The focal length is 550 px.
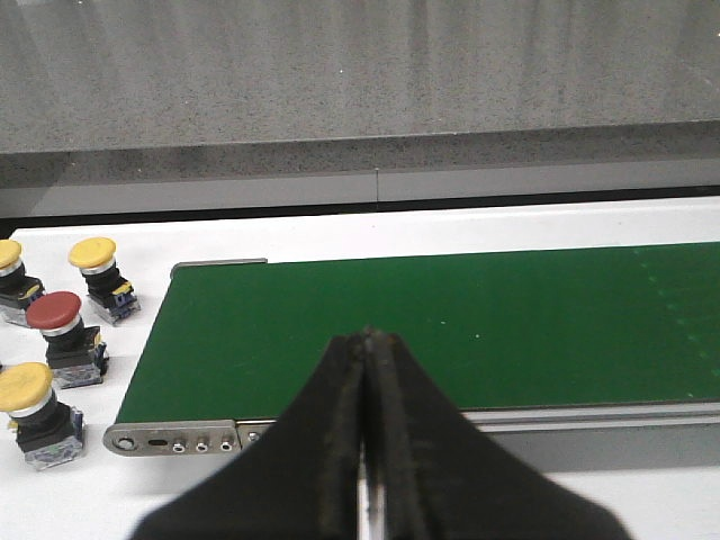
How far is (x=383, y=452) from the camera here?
0.081m

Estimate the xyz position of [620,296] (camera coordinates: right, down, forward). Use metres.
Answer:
(0.187, 0.037, 0.401)

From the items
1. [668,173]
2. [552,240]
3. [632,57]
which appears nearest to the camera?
[552,240]

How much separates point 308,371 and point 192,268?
0.150 meters

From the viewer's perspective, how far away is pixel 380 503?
8.8 cm

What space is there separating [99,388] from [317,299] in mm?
194

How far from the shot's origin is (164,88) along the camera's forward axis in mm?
691

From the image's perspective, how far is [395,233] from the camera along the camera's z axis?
592 millimetres

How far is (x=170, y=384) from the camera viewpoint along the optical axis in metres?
0.360

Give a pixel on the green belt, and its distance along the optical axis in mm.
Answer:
(449, 315), 395 mm

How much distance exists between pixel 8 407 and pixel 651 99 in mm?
640

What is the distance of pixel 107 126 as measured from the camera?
611 millimetres

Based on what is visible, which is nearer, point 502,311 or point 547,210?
point 502,311

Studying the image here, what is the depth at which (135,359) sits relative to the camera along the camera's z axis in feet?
1.539

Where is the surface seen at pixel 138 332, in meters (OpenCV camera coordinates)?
(-0.198, 0.078, 0.494)

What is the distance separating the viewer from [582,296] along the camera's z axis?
0.403m

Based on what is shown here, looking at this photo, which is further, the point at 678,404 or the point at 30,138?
the point at 30,138

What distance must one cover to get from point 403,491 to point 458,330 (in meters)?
0.321
